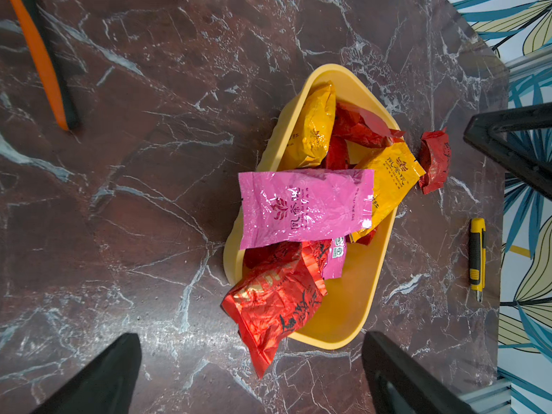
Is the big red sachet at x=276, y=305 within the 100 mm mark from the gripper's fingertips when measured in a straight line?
Yes

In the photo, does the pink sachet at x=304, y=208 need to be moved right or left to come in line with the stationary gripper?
Left

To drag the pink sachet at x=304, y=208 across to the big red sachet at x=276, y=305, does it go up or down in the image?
Down

